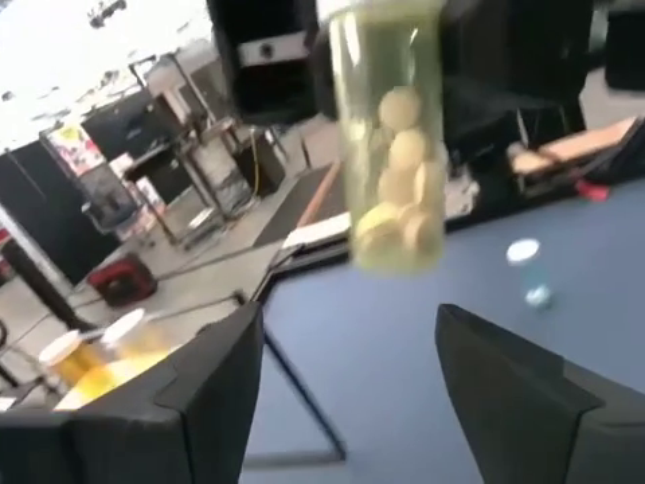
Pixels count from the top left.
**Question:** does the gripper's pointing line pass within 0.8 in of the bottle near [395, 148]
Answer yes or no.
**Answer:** no

